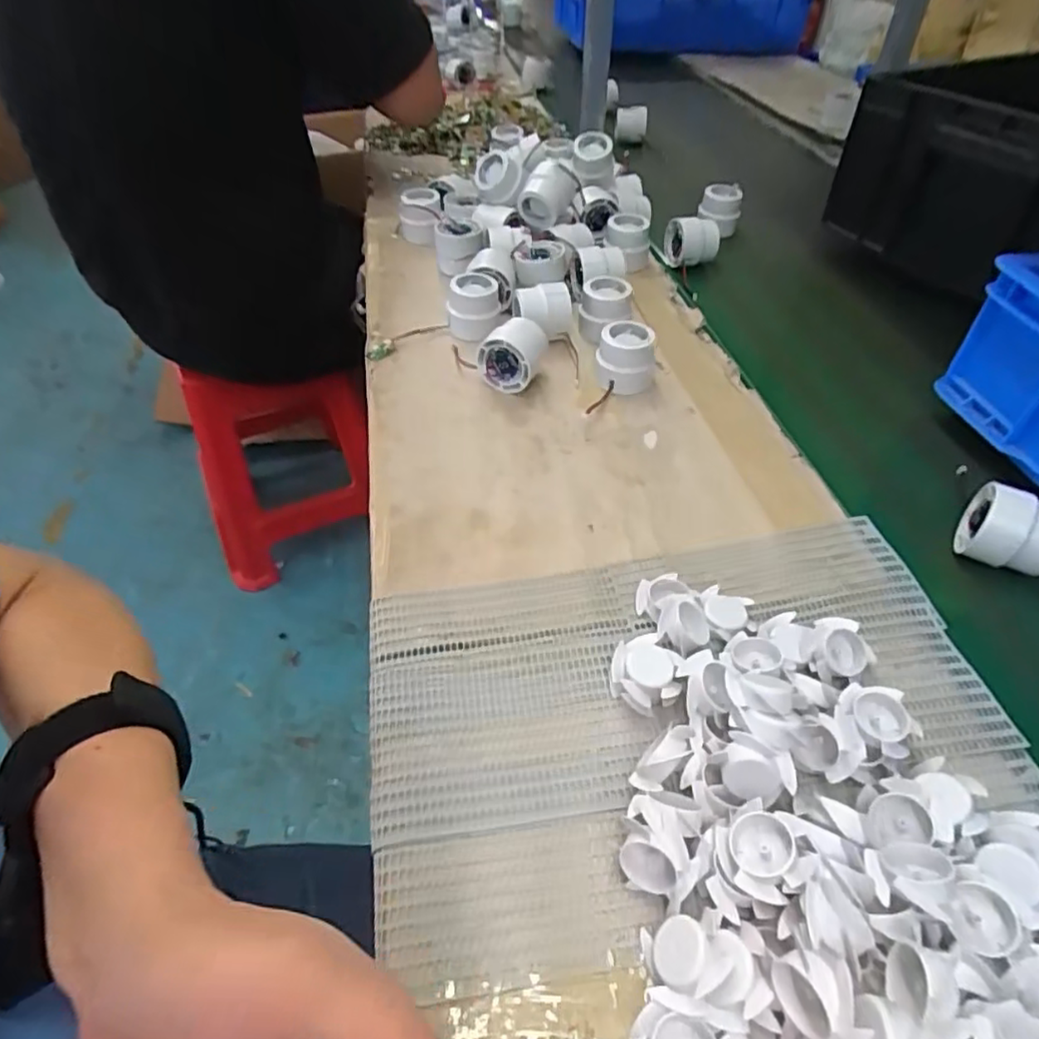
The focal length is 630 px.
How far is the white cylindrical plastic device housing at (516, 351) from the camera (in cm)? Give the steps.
Endpoints: (537, 323), (488, 385)
Physical size ≈ 7.3 cm
Size in pixels = √((537 - 488)² + (385 - 323)²) = 79 px
Depth = focal length · physical size / size in pixels = 630 · 7.3 / 79 = 58.2 cm
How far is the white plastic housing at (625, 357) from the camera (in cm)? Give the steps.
Endpoints: (624, 320), (624, 396)
Physical size ≈ 7.1 cm
Size in pixels = 396 - 320 = 76 px
Depth = focal length · physical size / size in pixels = 630 · 7.1 / 76 = 58.9 cm
